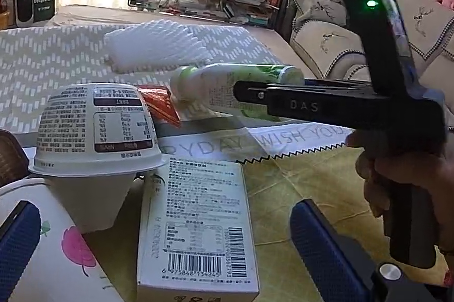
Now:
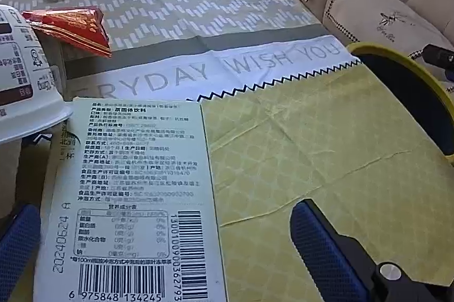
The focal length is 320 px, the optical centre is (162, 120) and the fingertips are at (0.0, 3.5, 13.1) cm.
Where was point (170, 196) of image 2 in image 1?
[223, 218]
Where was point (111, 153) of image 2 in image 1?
[185, 190]
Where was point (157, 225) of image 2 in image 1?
[216, 234]
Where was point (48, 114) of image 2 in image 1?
[159, 159]
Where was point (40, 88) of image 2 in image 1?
[154, 143]
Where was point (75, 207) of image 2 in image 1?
[164, 220]
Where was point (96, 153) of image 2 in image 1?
[175, 189]
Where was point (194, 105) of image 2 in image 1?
[237, 165]
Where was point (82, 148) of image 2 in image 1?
[166, 185]
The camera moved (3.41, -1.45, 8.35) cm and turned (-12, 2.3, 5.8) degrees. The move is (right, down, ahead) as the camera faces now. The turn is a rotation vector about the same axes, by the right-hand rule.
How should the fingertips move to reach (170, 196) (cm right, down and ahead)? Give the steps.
Same point in image 1: (223, 218)
Lens distortion: too large to triangulate
Depth by eye ~ 13.3 cm
Right of the camera = (x - centre x) * depth / focal length = (170 - 162) * 13.3 / 320 = 0.3 cm
Down from the camera = (y - centre y) * depth / focal length = (196 - 120) * 13.3 / 320 = 3.2 cm
From the fingertips = (right, down, depth) - fingertips = (0.3, 3.2, 13.3) - (0.0, 3.5, 13.1) = (0.3, -0.3, 0.2) cm
Would closing now pinch that exact spot? yes
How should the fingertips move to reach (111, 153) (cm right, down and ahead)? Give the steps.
Same point in image 1: (185, 190)
Lens distortion: small
Without the rotation = (185, 190) rotated by (12, -2.3, -5.8) degrees = (175, 120)
Parallax in x = 175 - 111 = 64 px
Pixels from centre = 175 - 162 = 13 px
Depth = (focal length * move right - pixels from centre * move ahead) / parallax = (320 * 3.41 - 13 * 8.35) / 64 = (1091.2 - 108.55) / 64 = 982.65 / 64 = 15.4 cm
Right of the camera = (x - centre x) * depth / focal length = (111 - 162) * 15.4 / 320 = -2.5 cm
Down from the camera = (y - centre y) * depth / focal length = (153 - 120) * 15.4 / 320 = 1.6 cm
From the fingertips = (right, down, depth) - fingertips = (-2.5, 1.6, 15.4) - (0.0, 3.5, 13.1) = (-2.5, -1.9, 2.3) cm
Would closing now pinch that exact spot? no
